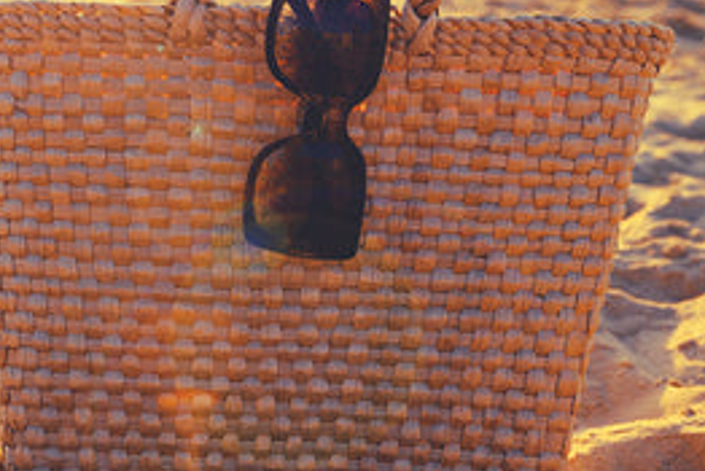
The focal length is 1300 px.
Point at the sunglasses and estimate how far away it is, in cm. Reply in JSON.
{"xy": [326, 92], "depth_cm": 64.7}
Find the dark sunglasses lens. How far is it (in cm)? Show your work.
Location: (308, 197)
Edge pixels: (294, 254), (321, 141)
Size in the image = √((321 - 294)² + (254 - 141)²) = 116 px
Physical size ≈ 5.9 cm
Depth = focal length · physical size / size in the image = 1300 · 5.9 / 116 = 66.1 cm
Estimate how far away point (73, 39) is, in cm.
67.7
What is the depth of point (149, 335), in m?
0.71
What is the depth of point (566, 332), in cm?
71.4
